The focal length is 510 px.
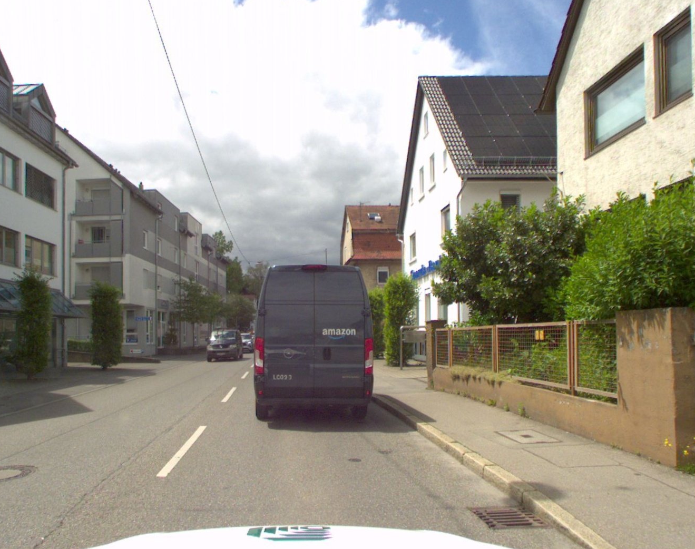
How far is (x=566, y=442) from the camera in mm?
6556

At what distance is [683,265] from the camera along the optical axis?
566 centimetres

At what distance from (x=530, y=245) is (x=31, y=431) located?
9325mm

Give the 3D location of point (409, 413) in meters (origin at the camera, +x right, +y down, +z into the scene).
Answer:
(1.02, 2.40, 8.89)

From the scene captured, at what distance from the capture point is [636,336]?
603cm

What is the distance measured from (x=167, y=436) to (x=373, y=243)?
4119 cm

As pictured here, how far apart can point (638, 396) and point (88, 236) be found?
120ft

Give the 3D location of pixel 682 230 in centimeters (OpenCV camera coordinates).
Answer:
(331, -40, 575)

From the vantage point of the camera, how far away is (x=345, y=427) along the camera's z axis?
27.2ft

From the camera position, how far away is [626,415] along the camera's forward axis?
612 cm

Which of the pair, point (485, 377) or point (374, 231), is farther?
point (374, 231)

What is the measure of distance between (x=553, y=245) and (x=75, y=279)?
32237 mm

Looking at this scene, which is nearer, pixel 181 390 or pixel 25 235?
pixel 181 390

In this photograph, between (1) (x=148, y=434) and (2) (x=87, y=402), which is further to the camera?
(2) (x=87, y=402)

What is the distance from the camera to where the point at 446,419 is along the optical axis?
27.4 feet

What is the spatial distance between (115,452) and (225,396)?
19.6 ft

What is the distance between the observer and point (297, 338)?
325 inches

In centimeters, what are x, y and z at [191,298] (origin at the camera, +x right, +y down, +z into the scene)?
(-1314, 199, 4112)

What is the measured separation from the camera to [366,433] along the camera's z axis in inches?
307

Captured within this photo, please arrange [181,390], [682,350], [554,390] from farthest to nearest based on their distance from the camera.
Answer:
[181,390]
[554,390]
[682,350]

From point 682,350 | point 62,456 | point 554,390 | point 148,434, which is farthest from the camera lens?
point 554,390

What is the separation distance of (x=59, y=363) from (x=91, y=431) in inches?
747

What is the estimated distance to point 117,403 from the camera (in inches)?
438
